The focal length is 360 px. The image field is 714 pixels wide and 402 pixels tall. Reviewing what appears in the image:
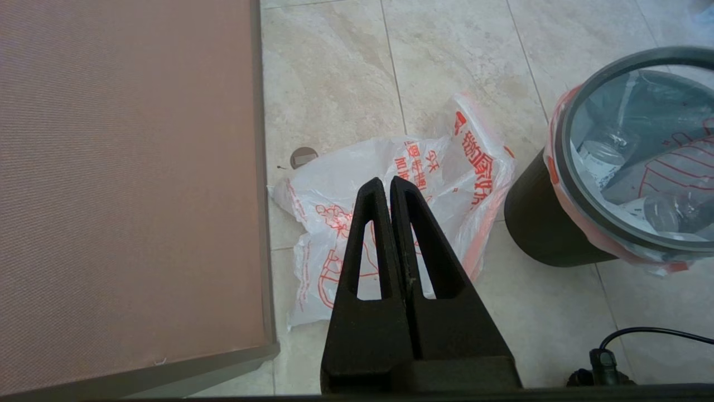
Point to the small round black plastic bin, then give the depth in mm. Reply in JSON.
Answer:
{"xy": [544, 234], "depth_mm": 596}

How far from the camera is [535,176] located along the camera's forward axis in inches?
22.83

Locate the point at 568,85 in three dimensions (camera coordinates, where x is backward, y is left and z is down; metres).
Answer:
(-0.815, -0.481, -0.275)

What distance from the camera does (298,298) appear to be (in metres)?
0.589

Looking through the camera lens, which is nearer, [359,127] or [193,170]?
[193,170]

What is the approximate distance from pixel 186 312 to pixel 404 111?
602 millimetres

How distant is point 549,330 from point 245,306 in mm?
535

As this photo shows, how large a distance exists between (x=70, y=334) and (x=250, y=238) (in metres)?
0.346

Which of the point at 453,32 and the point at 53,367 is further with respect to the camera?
the point at 453,32

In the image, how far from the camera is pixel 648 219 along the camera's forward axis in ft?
1.617

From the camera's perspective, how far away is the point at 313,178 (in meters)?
0.652

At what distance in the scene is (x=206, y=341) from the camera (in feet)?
1.407

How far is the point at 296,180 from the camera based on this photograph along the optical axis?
0.630 m

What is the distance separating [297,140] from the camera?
777 mm

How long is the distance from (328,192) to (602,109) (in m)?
0.443

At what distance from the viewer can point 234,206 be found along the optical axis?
22.05 inches

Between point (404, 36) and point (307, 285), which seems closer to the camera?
point (307, 285)

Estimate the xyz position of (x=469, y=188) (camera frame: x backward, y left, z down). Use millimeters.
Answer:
(-554, -173, -27)
